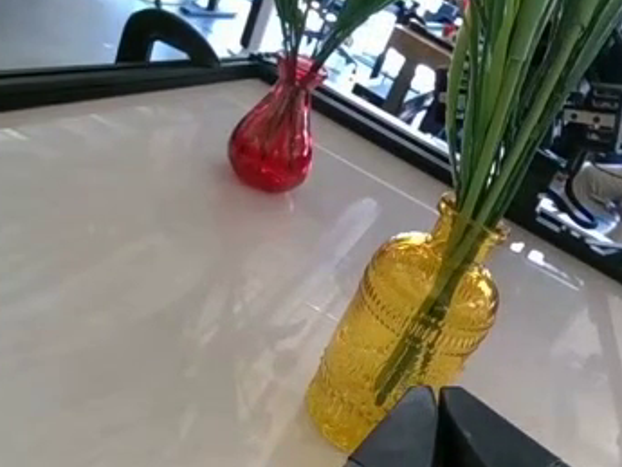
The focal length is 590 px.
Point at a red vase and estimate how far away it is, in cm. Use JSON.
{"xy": [271, 143], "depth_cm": 46.5}
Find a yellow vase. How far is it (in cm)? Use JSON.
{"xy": [419, 318], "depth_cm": 24.4}
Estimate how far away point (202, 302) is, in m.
0.34
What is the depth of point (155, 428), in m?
0.25
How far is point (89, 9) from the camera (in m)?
3.39
